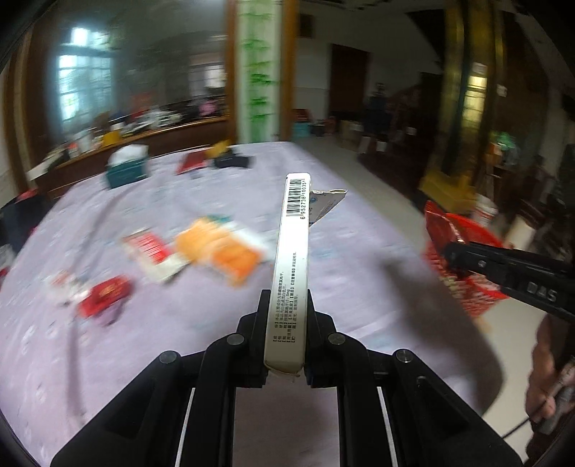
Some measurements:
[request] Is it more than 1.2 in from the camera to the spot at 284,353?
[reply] yes
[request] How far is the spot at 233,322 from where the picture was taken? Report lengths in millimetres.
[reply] 212 mm
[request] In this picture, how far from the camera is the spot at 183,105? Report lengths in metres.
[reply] 0.788 m
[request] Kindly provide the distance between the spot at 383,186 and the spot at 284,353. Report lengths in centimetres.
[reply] 259.6 cm
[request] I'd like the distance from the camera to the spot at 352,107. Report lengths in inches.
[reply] 160.6 in
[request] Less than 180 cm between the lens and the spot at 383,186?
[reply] no
